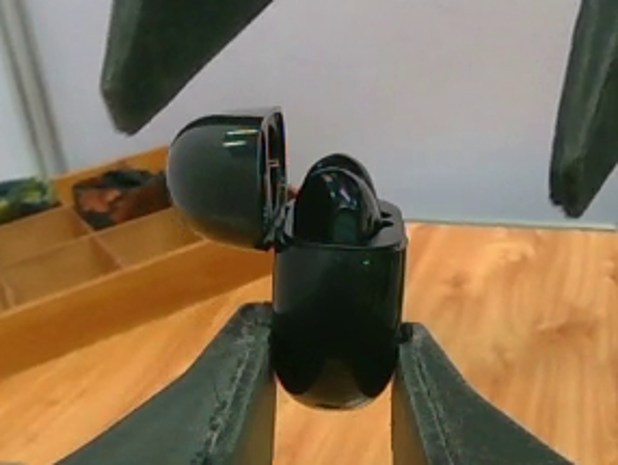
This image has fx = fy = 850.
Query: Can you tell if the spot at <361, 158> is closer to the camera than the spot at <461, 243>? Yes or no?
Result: No
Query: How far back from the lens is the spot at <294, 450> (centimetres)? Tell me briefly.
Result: 50.7 centimetres.
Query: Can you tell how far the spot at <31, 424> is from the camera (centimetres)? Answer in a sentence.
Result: It's 56.7 centimetres away.
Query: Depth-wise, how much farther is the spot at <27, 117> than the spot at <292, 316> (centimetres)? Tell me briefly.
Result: Estimated 85.0 centimetres.
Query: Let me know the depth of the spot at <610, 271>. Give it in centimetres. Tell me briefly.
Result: Maybe 64.9 centimetres.
